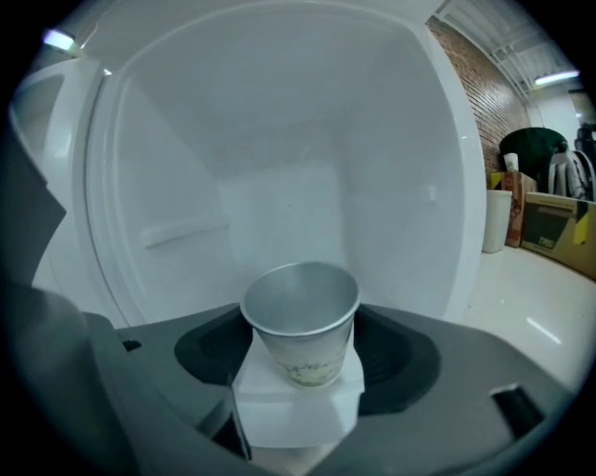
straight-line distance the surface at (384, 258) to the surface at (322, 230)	3.7 inches.
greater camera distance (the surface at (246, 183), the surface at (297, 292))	The surface at (246, 183).
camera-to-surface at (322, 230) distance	8.3 inches.
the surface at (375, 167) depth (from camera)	5.9 inches.
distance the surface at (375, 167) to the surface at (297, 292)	6.4 inches.
